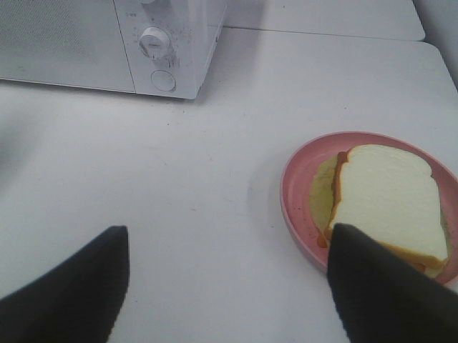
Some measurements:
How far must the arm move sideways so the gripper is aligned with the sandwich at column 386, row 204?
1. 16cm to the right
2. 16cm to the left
1
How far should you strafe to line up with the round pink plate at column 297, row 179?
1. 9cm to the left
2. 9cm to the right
2
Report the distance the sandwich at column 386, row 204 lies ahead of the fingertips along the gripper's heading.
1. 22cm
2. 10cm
1
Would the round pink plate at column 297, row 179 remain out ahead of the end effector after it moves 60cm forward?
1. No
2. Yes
1
